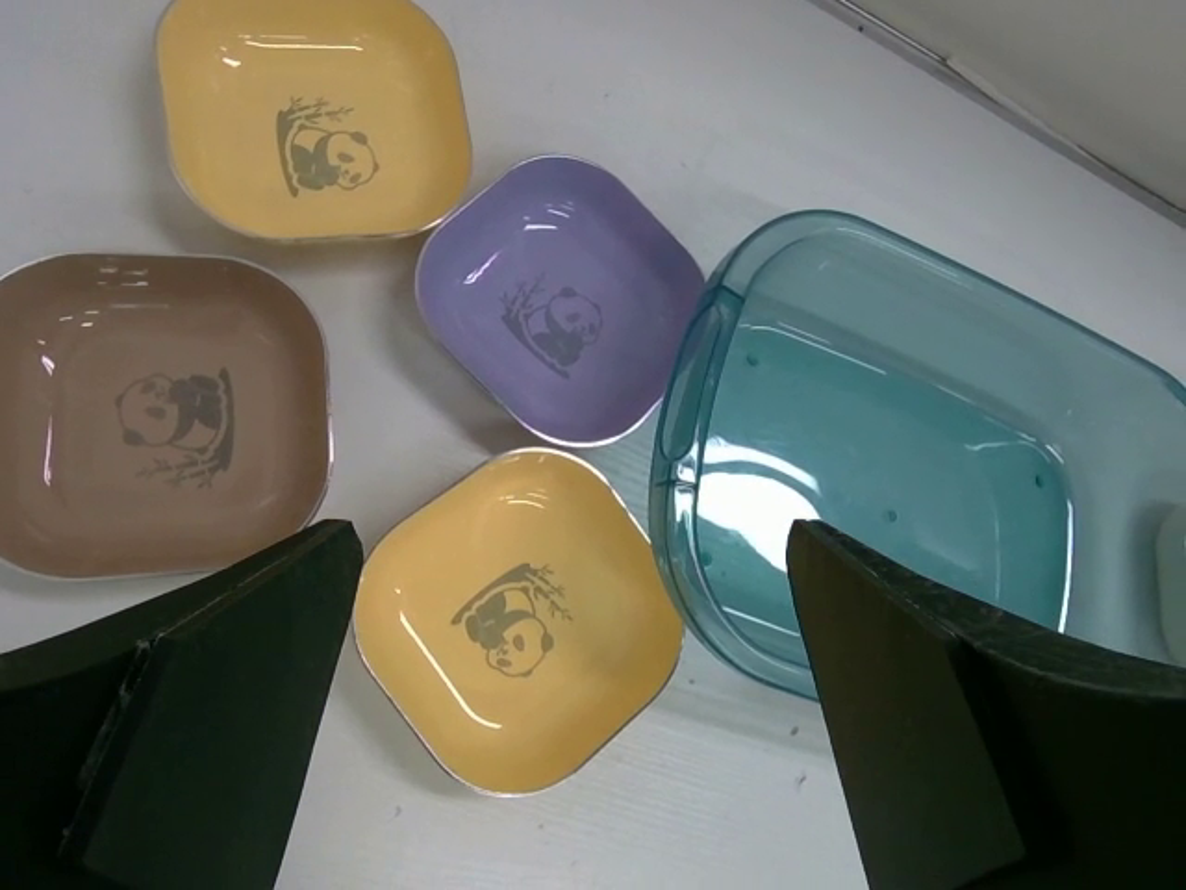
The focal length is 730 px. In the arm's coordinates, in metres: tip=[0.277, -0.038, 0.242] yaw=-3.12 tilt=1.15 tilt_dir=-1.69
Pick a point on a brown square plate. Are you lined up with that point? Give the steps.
Brown square plate: pixel (167, 388)
Where the gripper would land if it went straight down: (444, 589)
Error right in the picture ≈ -0.134 m
Error up in the picture ≈ 0.092 m
Picture right, in the arm's axes = (cos(yaw), sin(yaw)) = (cos(-3.12), sin(-3.12)) = (-1.000, -0.022)
Picture up, in the arm's axes = (-sin(yaw), cos(yaw)) = (0.022, -1.000)
Move = error right × picture right + error up × picture up = -0.134 × (-1.000, -0.022) + 0.092 × (0.022, -1.000) = (0.136, -0.089) m
Goal = tip + move = (0.277, -0.038) + (0.136, -0.089) = (0.413, -0.127) m
Distance to move = √(0.136² + (-0.089)²) = 0.163 m
Lined up (within 0.02 m)? 0.163 ≥ 0.02, so no
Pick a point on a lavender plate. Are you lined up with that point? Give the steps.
Lavender plate: pixel (553, 286)
Where the gripper would land if it went straight down: (444, 589)
Error right in the picture ≈ 0.053 m
Error up in the picture ≈ 0.171 m
Picture right, in the arm's axes = (cos(yaw), sin(yaw)) = (cos(-3.12), sin(-3.12)) = (-1.000, -0.022)
Picture up, in the arm's axes = (-sin(yaw), cos(yaw)) = (0.022, -1.000)
Move = error right × picture right + error up × picture up = 0.053 × (-1.000, -0.022) + 0.171 × (0.022, -1.000) = (-0.049, -0.172) m
Goal = tip + move = (0.277, -0.038) + (-0.049, -0.172) = (0.228, -0.210) m
Distance to move = √((-0.049)² + (-0.172)²) = 0.179 m
Lined up (within 0.02 m)? 0.179 ≥ 0.02, so no
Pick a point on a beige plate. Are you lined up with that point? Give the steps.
Beige plate: pixel (516, 622)
Where the gripper would land if it went straight down: (444, 589)
Error right in the picture ≈ 0.038 m
Error up in the picture ≈ -0.016 m
Picture right, in the arm's axes = (cos(yaw), sin(yaw)) = (cos(-3.12), sin(-3.12)) = (-1.000, -0.022)
Picture up, in the arm's axes = (-sin(yaw), cos(yaw)) = (0.022, -1.000)
Move = error right × picture right + error up × picture up = 0.038 × (-1.000, -0.022) + (-0.016) × (0.022, -1.000) = (-0.038, 0.015) m
Goal = tip + move = (0.277, -0.038) + (-0.038, 0.015) = (0.239, -0.023) m
Distance to move = √((-0.038)² + 0.015²) = 0.041 m
Lined up (within 0.02 m)? 0.041 ≥ 0.02, so no
